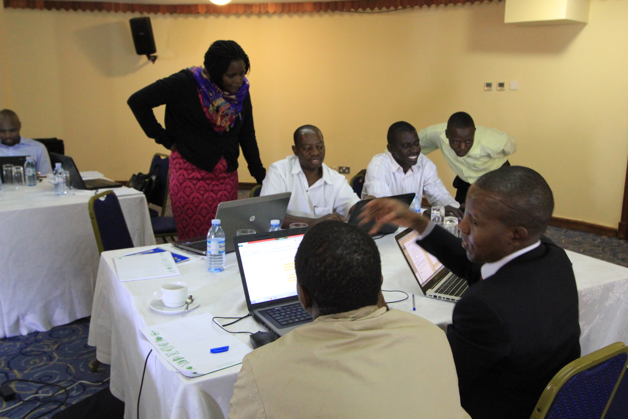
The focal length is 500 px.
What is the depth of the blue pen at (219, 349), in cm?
149.6
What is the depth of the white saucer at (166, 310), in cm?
179.2
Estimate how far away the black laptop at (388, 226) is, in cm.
263.7
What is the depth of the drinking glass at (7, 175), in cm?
406.2
